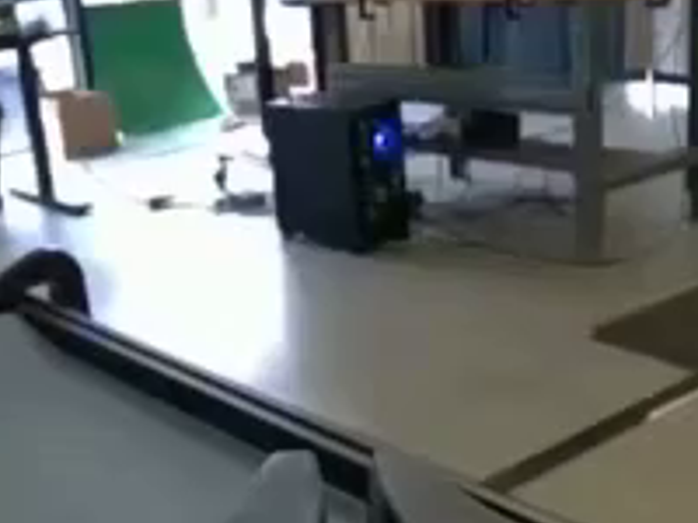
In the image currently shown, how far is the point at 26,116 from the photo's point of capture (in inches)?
194.77

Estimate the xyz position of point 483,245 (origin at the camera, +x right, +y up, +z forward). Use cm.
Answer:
(41.9, 4.5, 367.9)

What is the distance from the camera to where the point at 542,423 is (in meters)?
2.455

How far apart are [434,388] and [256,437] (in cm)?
212.7

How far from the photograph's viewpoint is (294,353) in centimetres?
294.3

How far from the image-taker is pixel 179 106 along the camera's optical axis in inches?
220.01

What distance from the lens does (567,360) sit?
2751 mm

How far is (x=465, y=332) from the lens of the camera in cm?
297.7

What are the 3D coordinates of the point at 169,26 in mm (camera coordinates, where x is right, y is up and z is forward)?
(-876, 1129, 5489)

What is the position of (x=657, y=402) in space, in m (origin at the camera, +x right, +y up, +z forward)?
(0.662, -0.309, 2.504)

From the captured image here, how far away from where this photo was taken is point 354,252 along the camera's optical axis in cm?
375.4

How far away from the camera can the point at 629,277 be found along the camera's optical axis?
10.732ft

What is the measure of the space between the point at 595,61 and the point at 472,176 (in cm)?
109.4

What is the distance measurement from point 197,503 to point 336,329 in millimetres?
2584

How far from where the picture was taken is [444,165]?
4.483m
